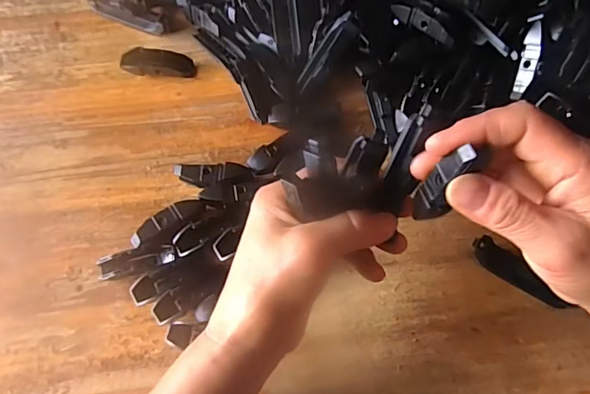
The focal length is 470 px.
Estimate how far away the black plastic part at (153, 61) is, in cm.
35.8
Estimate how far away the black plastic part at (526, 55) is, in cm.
32.4
